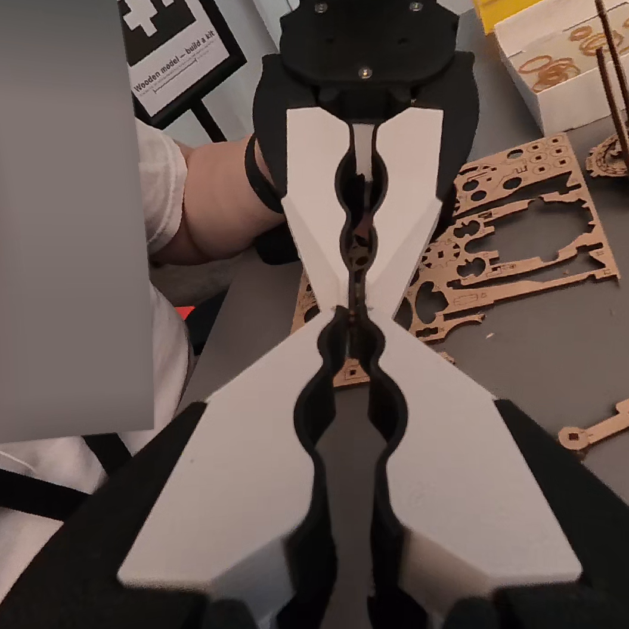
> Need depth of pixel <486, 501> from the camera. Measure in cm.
About 7.0 cm
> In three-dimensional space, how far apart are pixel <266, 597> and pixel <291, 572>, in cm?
About 0.5 cm
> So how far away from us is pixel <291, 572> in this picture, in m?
About 0.068 m
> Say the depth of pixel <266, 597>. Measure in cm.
About 6.7 cm
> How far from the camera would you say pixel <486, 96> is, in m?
About 0.435 m
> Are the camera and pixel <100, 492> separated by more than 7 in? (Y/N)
N
